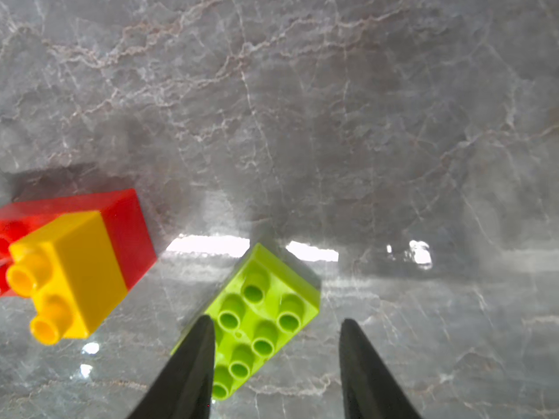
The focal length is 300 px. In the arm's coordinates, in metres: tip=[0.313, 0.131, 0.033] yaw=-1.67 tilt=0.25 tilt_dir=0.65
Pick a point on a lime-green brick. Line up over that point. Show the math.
Lime-green brick: at (264, 305)
Spot straight below the gripper: (280, 307)
Offset right in the image ~ -0.006 m
Offset up in the image ~ -0.002 m
Image right, in the arm's axes = (cos(yaw), sin(yaw)) = (cos(-1.67), sin(-1.67)) = (-0.099, -0.995)
Image up, in the arm's axes = (-sin(yaw), cos(yaw)) = (0.995, -0.099)
Move = offset right * image right + offset up * image up = -0.006 * (-0.099, -0.995) + (-0.002) * (0.995, -0.099) = (-0.001, 0.006) m
Target = tip + move = (0.313, 0.131) + (-0.001, 0.006) = (0.312, 0.137) m
Distance to move = sqrt((-0.001)**2 + 0.006**2) = 0.006 m
Lined up to begin with (within 0.02 m)? 0.006 < 0.02, so yes
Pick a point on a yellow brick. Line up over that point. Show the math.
Yellow brick: at (64, 272)
Spot straight below the gripper: (280, 307)
Offset right in the image ~ -0.060 m
Offset up in the image ~ 0.023 m
Image right, in the arm's axes = (cos(yaw), sin(yaw)) = (cos(-1.67), sin(-1.67)) = (-0.099, -0.995)
Image up, in the arm's axes = (-sin(yaw), cos(yaw)) = (0.995, -0.099)
Move = offset right * image right + offset up * image up = -0.060 * (-0.099, -0.995) + 0.023 * (0.995, -0.099) = (0.029, 0.057) m
Target = tip + move = (0.313, 0.131) + (0.029, 0.057) = (0.342, 0.188) m
Distance to move = sqrt(0.029**2 + 0.057**2) = 0.064 m
Lined up to begin with (within 0.02 m)? 0.064 >= 0.02, so no
